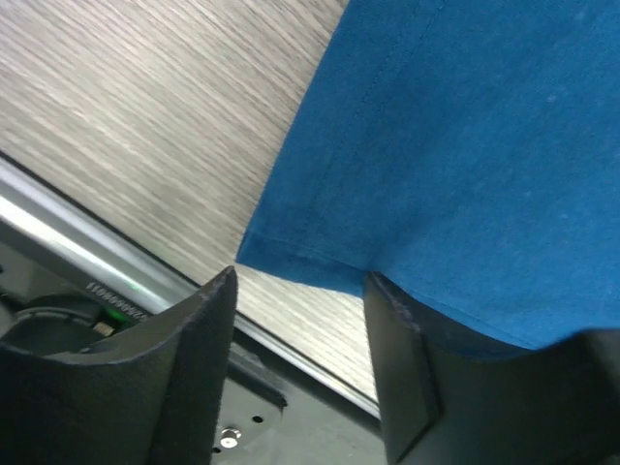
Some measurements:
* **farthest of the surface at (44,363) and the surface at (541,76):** the surface at (541,76)
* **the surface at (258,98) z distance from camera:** 0.129 metres
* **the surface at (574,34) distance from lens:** 0.113 metres
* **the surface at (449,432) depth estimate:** 0.067 metres
